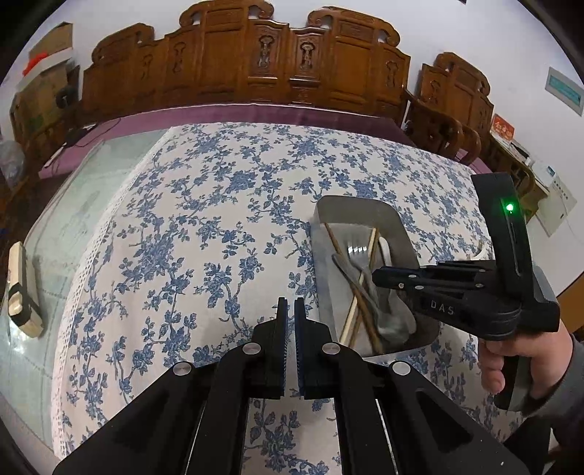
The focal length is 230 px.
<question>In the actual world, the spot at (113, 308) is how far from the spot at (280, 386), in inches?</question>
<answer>Approx. 10.5in</answer>
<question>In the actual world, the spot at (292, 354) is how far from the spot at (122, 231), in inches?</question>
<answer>Approx. 12.3in</answer>
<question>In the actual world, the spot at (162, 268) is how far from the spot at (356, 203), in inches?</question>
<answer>Approx. 11.0in</answer>
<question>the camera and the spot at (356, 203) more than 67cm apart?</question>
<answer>No</answer>
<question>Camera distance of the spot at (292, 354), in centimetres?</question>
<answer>Approx. 21.8cm</answer>
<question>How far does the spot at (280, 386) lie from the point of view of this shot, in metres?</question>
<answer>Approx. 0.066m</answer>
